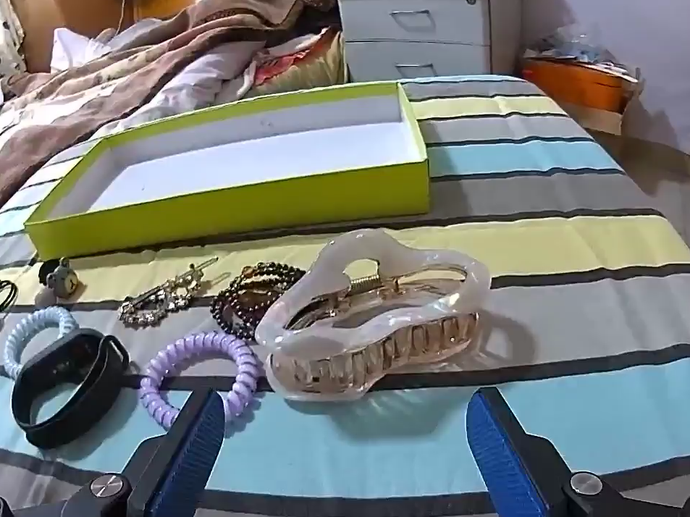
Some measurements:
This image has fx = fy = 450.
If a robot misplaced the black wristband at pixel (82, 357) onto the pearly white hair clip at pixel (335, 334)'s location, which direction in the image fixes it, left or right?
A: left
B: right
A
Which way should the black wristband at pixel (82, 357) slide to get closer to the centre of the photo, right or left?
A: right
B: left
A
